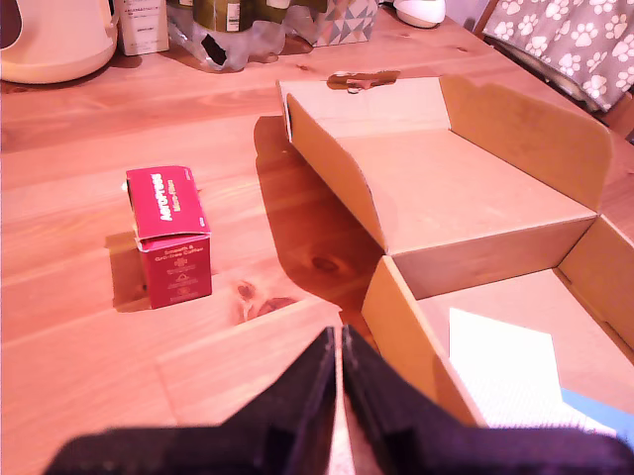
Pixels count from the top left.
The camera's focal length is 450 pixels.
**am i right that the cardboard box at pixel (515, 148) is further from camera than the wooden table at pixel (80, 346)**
Yes

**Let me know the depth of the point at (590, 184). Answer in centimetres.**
35.8 centimetres from the camera.

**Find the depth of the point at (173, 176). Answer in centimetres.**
That's 29.5 centimetres.

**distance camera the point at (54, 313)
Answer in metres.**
Around 0.292 metres.

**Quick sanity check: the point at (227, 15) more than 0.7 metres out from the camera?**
No

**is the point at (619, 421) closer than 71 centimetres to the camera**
Yes

